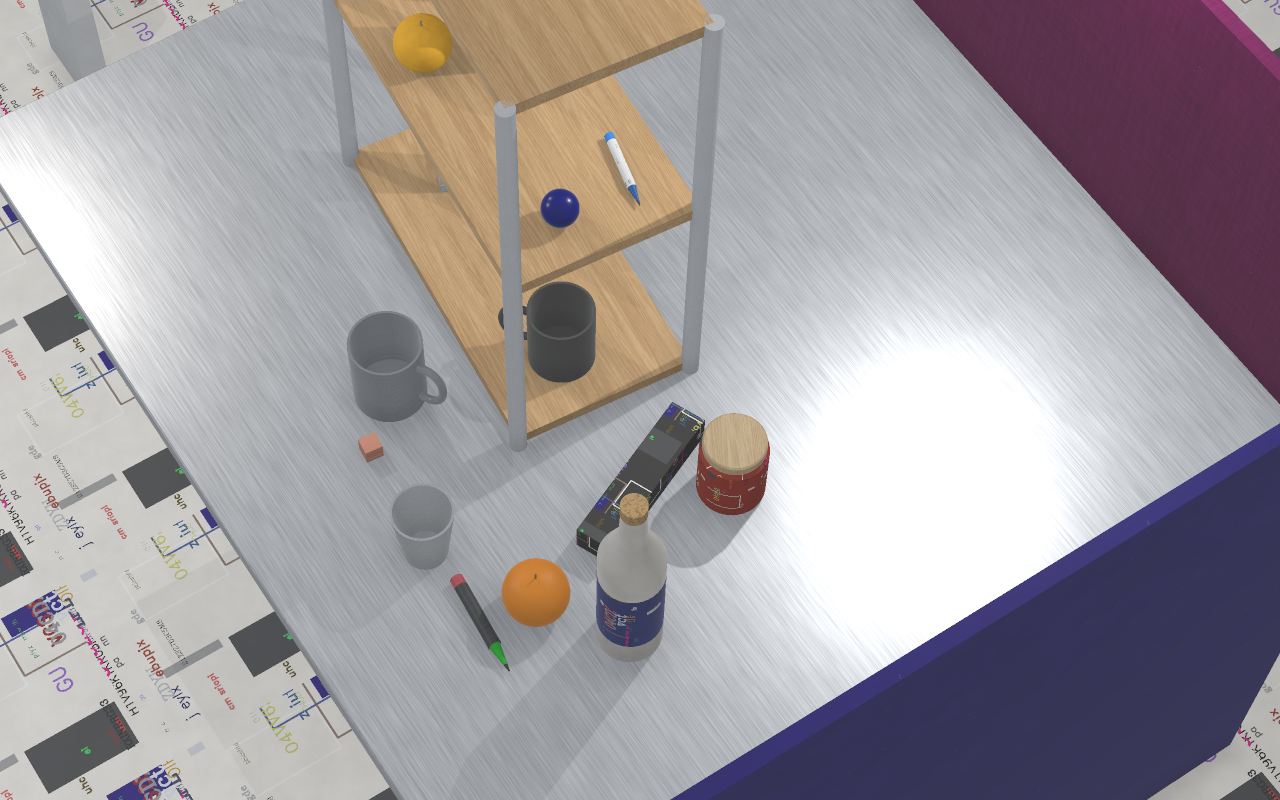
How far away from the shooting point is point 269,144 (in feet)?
10.807

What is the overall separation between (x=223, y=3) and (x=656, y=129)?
1.342 metres

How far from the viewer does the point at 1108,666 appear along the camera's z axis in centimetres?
300.7

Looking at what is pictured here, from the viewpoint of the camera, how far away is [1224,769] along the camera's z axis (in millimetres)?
3722

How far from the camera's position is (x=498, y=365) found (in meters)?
3.114

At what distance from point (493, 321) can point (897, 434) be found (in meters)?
0.505

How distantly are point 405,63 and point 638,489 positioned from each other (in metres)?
0.555

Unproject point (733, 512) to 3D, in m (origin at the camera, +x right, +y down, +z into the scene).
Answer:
(0.109, 0.131, 3.022)

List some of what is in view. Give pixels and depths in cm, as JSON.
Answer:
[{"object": "jar", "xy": [732, 464], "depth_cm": 294.4}, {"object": "bottle", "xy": [631, 585], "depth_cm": 277.4}]

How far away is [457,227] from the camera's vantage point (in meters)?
3.215

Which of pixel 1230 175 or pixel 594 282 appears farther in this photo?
pixel 594 282

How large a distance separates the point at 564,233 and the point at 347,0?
40.9 cm

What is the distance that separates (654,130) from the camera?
3318 millimetres

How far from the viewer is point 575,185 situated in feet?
9.387

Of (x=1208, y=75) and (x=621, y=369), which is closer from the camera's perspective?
(x=1208, y=75)

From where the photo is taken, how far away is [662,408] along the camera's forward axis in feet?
10.194

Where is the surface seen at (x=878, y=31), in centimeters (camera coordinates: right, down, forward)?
(31.3, -48.3, 340.8)

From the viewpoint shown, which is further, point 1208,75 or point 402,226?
point 402,226
